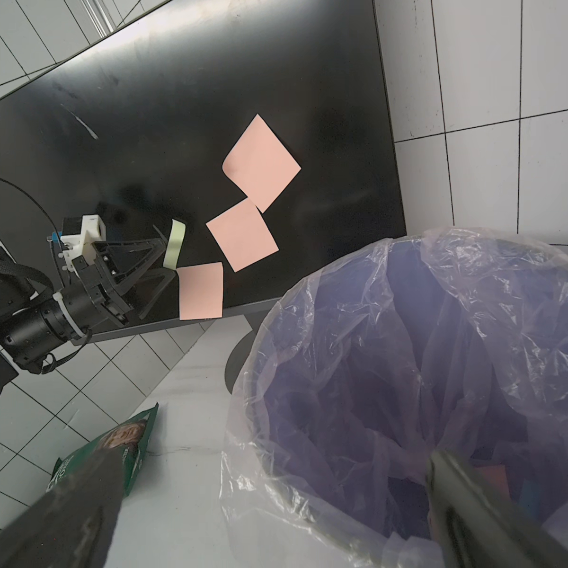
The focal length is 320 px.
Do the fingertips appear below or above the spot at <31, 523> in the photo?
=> above
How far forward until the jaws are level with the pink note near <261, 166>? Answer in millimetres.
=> 344 mm
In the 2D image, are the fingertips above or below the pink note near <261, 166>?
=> below
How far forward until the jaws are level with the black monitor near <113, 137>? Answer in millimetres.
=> 379 mm
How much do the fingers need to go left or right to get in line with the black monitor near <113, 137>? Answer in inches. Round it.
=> 8 in left
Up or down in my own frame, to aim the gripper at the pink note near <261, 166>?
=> up
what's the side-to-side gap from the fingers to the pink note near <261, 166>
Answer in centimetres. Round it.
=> 2 cm left
